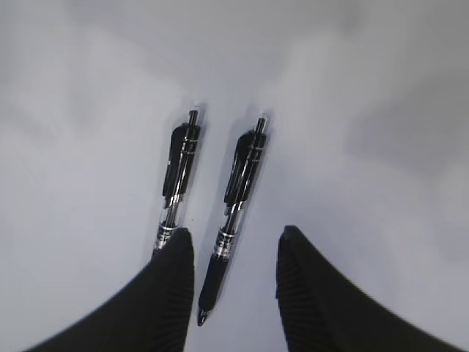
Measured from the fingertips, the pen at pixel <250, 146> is 9.5 cm away.
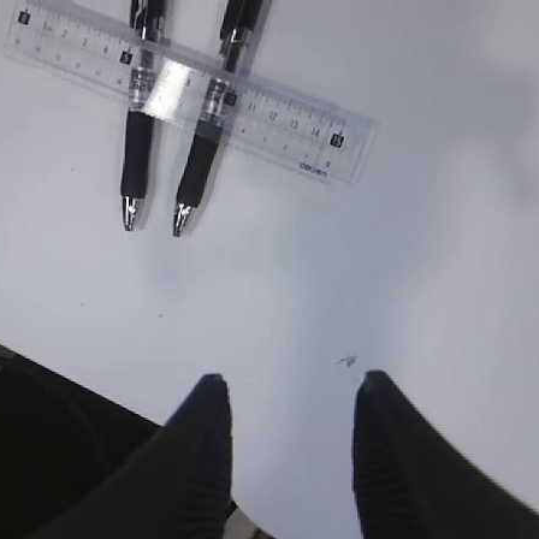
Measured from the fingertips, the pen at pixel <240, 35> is 18.7 cm away.
